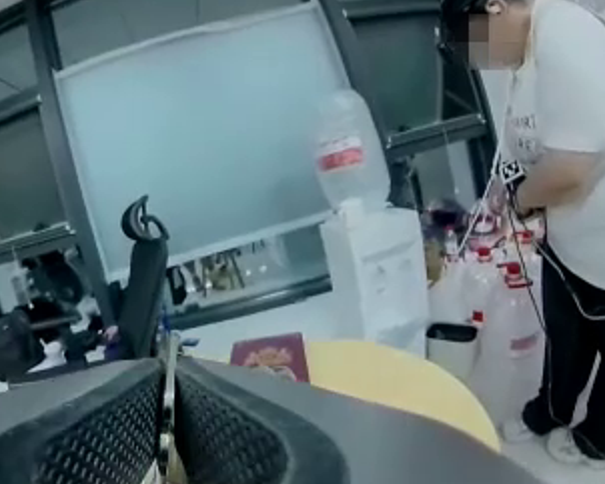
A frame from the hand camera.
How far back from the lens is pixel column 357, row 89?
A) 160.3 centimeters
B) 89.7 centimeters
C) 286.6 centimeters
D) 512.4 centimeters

A

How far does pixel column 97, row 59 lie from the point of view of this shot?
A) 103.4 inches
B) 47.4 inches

B

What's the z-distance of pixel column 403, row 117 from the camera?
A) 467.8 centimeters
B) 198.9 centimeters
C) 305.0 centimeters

B

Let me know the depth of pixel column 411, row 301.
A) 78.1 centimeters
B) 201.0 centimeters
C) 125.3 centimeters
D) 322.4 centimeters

C

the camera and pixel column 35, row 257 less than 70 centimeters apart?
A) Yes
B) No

B

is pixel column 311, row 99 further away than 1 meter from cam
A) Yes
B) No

A

